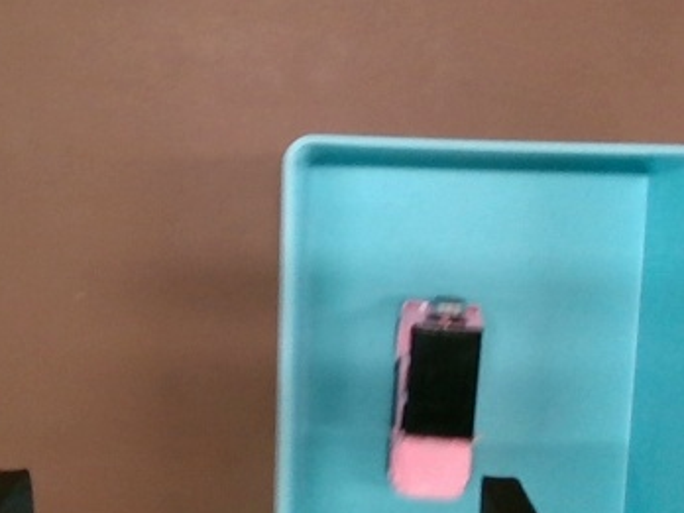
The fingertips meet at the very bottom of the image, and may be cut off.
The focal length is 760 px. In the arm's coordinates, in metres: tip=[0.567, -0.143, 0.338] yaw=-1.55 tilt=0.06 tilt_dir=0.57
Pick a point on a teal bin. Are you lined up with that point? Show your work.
Teal bin: at (506, 152)
Spot straight below the gripper: (303, 298)
Gap right in the image ≈ 0.110 m
Gap up in the image ≈ 0.079 m
Image right, in the arm's axes = (cos(yaw), sin(yaw)) = (cos(-1.55), sin(-1.55)) = (0.021, -1.000)
Image up, in the arm's axes = (-sin(yaw), cos(yaw)) = (1.000, 0.021)
Move = gap right × image right + gap up × image up = 0.110 × (0.021, -1.000) + 0.079 × (1.000, 0.021) = (0.081, -0.108) m
Target = tip + move = (0.567, -0.143) + (0.081, -0.108) = (0.648, -0.251) m
Distance to move = √(0.081² + (-0.108)²) = 0.135 m
Lined up (within 0.02 m)? 0.135 ≥ 0.02, so no
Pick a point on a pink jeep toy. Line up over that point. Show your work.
Pink jeep toy: at (437, 394)
Spot straight below the gripper: (303, 298)
Gap right in the image ≈ 0.079 m
Gap up in the image ≈ -0.065 m
Image right, in the arm's axes = (cos(yaw), sin(yaw)) = (cos(-1.55), sin(-1.55)) = (0.021, -1.000)
Image up, in the arm's axes = (-sin(yaw), cos(yaw)) = (1.000, 0.021)
Move = gap right × image right + gap up × image up = 0.079 × (0.021, -1.000) + (-0.065) × (1.000, 0.021) = (-0.063, -0.080) m
Target = tip + move = (0.567, -0.143) + (-0.063, -0.080) = (0.504, -0.223) m
Distance to move = √((-0.063)² + (-0.080)²) = 0.102 m
Already lined up (within 0.02 m)? 0.102 ≥ 0.02, so no
